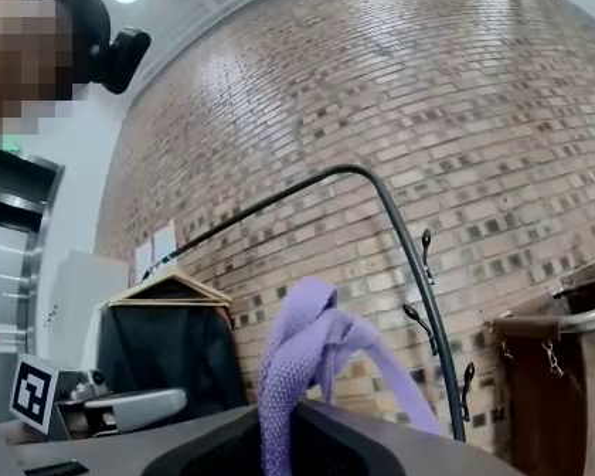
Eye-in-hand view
the point at (102, 296) range from camera	105.5 cm
measured distance the point at (156, 242) to the point at (262, 97)	110.4 cm
viewer distance to the point at (466, 335)	50.5 cm
